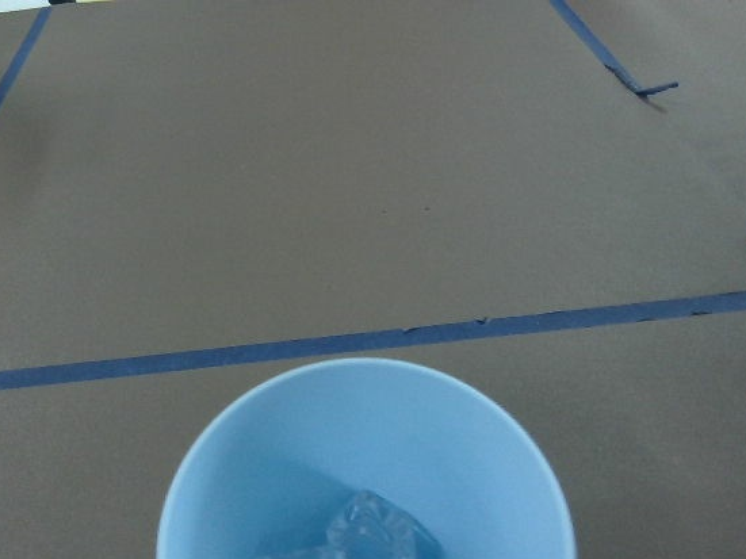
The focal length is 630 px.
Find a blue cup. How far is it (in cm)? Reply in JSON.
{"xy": [397, 429], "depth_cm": 15.3}
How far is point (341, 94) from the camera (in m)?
0.394
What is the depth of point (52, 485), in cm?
22.4
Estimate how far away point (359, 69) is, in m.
0.412
